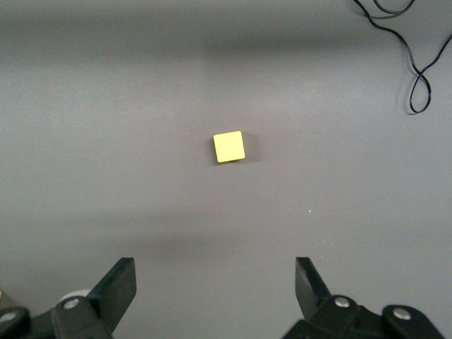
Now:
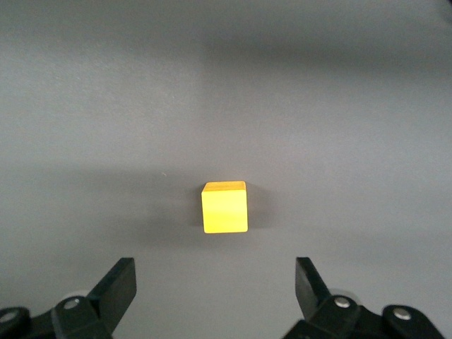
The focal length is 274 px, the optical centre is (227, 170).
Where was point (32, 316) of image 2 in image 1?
on the gripper
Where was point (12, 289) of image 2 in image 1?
[94, 226]
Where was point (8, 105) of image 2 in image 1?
[85, 101]
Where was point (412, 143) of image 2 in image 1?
[347, 91]
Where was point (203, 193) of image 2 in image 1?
[214, 136]
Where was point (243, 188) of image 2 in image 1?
[241, 134]
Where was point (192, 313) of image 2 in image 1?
[216, 229]
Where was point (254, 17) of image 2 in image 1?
[233, 25]
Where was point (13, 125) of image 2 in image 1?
[88, 113]
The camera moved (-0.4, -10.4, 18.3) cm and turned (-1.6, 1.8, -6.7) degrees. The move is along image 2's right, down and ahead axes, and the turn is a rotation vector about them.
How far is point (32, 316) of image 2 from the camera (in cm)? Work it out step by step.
In image 1: it moves with the camera, so can't triangulate
Depth ≈ 39.7 cm
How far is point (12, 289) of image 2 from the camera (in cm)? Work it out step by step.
In image 1: (94, 226)
Lens distortion: small
With the camera's turn undone = (94, 226) rotated by (1.6, -1.8, 6.7) degrees = (79, 202)
Parallax in y = 202 − 289 = -87 px
Pixels from centre = 202 − 170 = 32 px
Depth = (focal length × move down − pixels from centre × move ahead) ÷ parallax = (274 × (-10.4) − 32 × 18.3) ÷ (-87) = (-2849.6 − 585.6) ÷ (-87) = -3435.2 ÷ (-87) = 39.5 cm
